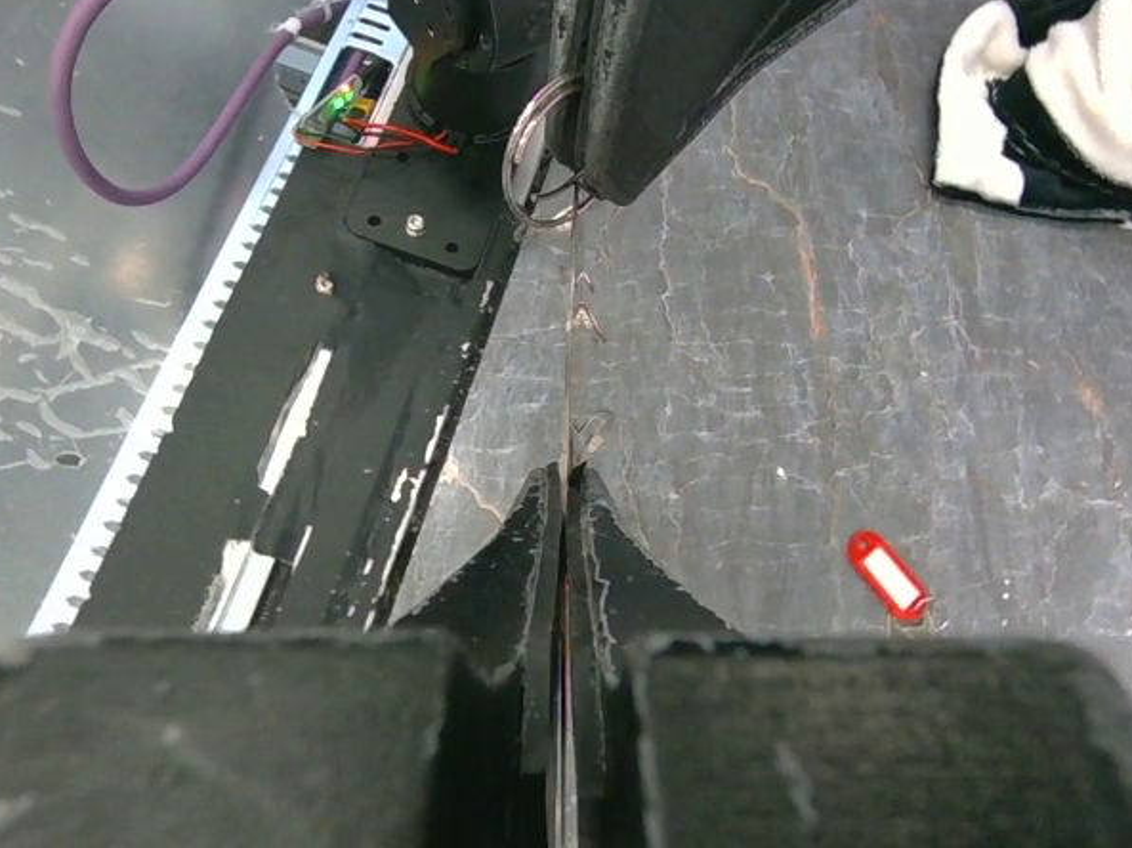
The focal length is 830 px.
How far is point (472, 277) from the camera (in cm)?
41.3
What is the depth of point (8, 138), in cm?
38.8
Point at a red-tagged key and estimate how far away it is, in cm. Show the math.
Position in the image: (896, 585)
Edges: (855, 534), (920, 616)
Apparent size = sqrt((920 - 855)^2 + (616 - 534)^2) = 105 px
True size: about 4.9 cm
Depth = focal length * true size / apparent size = 830 * 4.9 / 105 = 38.7 cm
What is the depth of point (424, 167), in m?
0.42
